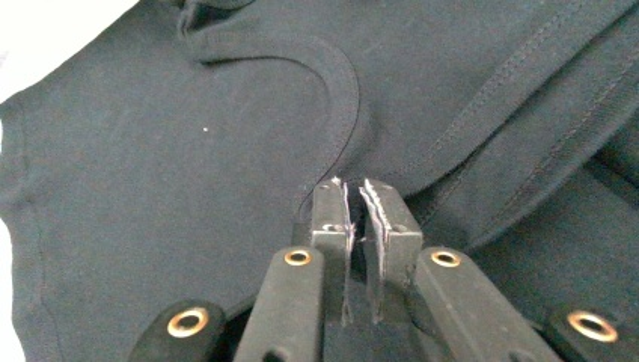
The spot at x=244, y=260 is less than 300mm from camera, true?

Yes

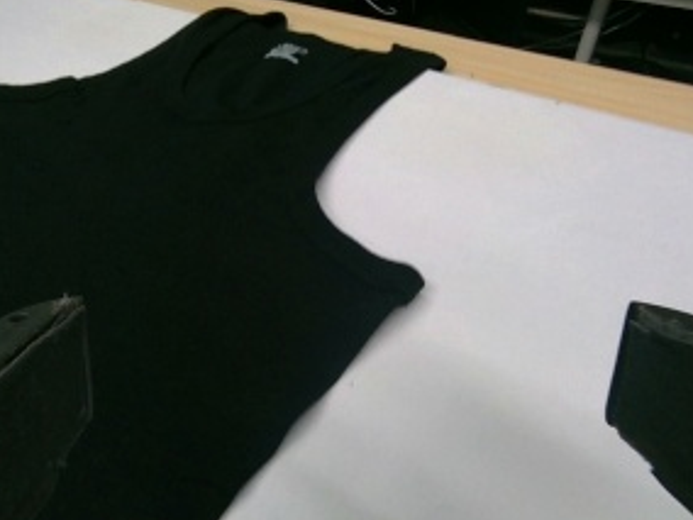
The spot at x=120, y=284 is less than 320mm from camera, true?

Yes

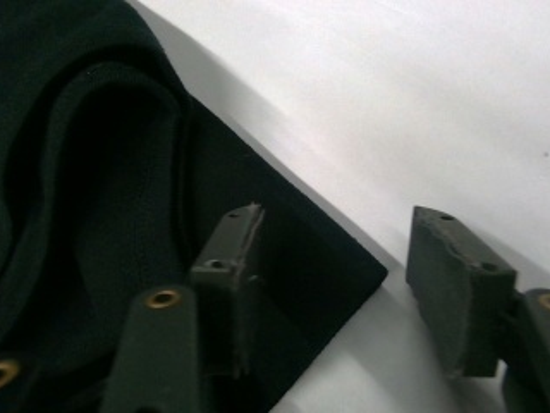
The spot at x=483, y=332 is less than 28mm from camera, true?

No

